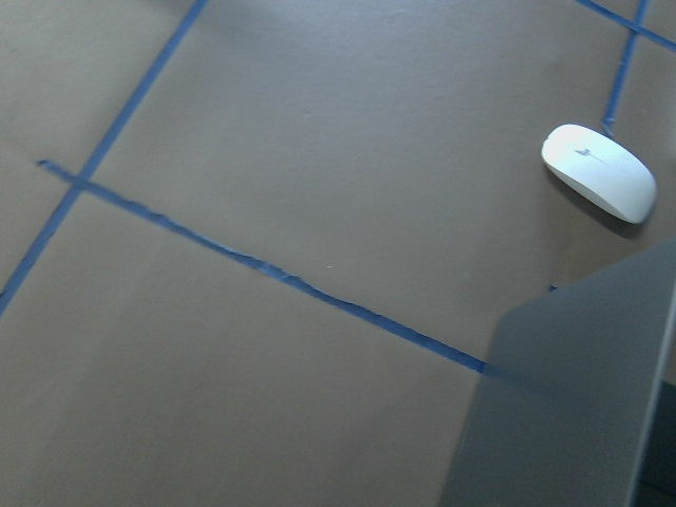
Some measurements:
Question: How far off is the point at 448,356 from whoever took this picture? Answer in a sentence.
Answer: The distance from the camera to the point at 448,356 comes out to 39.9 cm.

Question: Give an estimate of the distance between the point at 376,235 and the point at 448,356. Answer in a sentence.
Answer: The Euclidean distance from the point at 376,235 to the point at 448,356 measures 11.6 cm.

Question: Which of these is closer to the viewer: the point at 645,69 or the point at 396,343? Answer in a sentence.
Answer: From the camera's viewpoint, the closer of the point at 645,69 and the point at 396,343 is the point at 396,343.

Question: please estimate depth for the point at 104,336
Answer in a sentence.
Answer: The camera depth at the point at 104,336 is 36.9 cm.

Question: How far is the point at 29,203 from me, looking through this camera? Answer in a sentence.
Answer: The camera is separated from the point at 29,203 by 38.6 cm.

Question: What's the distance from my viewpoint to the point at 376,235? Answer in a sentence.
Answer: The point at 376,235 sits 41.8 cm from the camera.

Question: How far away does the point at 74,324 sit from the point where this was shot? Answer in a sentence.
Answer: In camera coordinates, the point at 74,324 has a depth of 36.9 cm.

